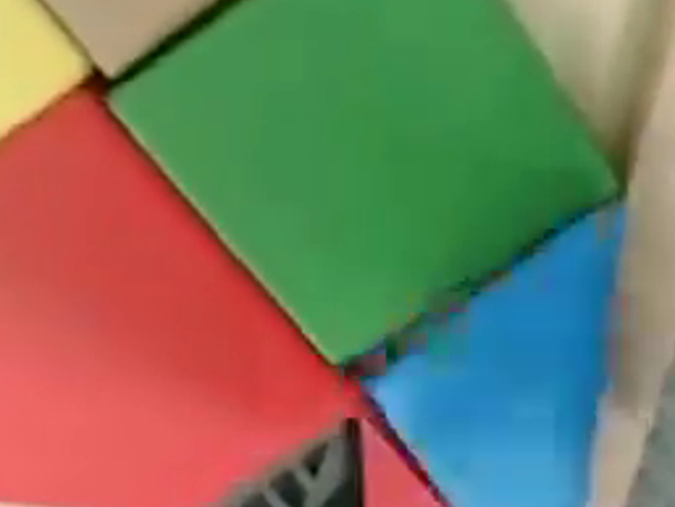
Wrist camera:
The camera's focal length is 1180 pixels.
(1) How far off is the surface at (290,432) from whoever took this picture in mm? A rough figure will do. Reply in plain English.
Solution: The surface at (290,432) sits about 130 millimetres away.
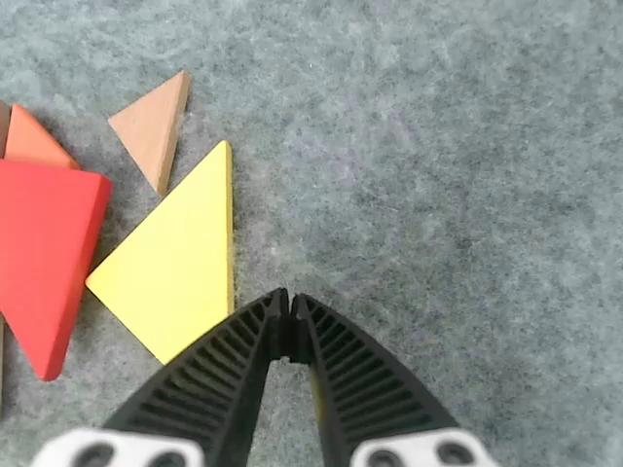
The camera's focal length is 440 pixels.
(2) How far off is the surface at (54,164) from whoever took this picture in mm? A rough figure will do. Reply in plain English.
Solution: The surface at (54,164) sits about 159 millimetres away.
